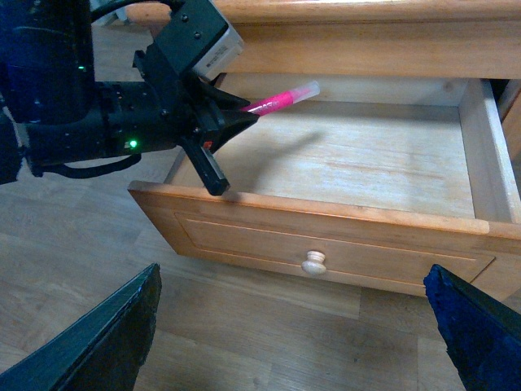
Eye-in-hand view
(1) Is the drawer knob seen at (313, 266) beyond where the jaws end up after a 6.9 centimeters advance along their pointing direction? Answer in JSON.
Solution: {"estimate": true}
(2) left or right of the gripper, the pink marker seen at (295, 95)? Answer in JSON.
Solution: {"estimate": "right"}
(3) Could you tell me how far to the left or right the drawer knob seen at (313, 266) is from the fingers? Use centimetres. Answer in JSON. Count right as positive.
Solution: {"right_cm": 4.1}
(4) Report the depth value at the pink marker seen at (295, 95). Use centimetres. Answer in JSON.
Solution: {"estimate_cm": 35.7}
